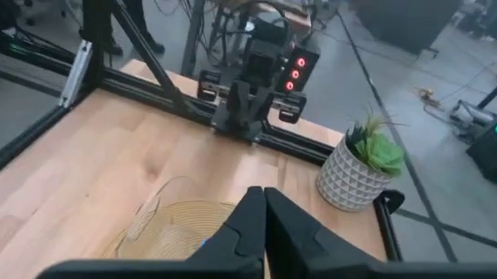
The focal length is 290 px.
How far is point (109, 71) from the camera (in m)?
0.712
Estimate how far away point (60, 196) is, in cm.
46.9
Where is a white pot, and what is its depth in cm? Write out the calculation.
Location: (352, 183)
Endpoints: (325, 161), (372, 200)
Size in pixels = sqrt((372 - 325)**2 + (200 - 161)**2) = 61 px
Physical size ~ 12.4 cm
Distance = focal length * physical size / size in pixels = 290 * 12.4 / 61 = 59.0 cm
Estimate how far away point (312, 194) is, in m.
0.650
